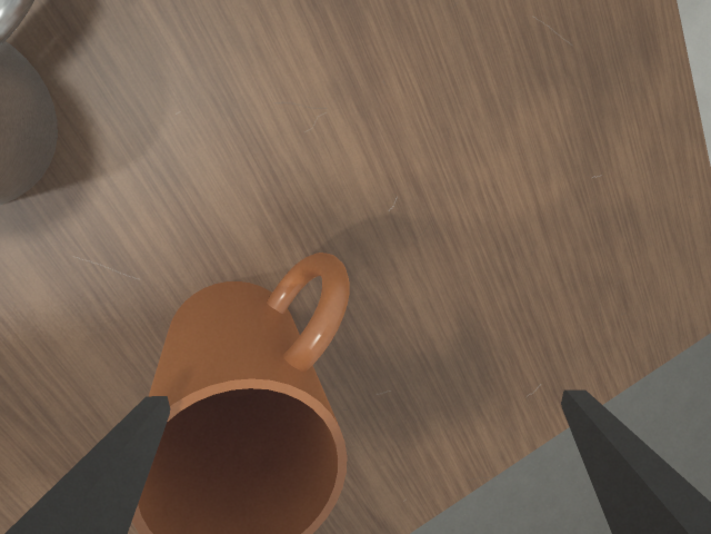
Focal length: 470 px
Find which of the surface at (62, 111) and the surface at (568, 451) lies farther from the camera. Reply in plain English. The surface at (568, 451), by depth.
For this image, is the surface at (129, 126) less than 140 mm away from the camera? True or false? false
How much distance separates the camera from the mug @ (248, 433)? Reply in plain English. The mug @ (248, 433) sits about 217 mm away.
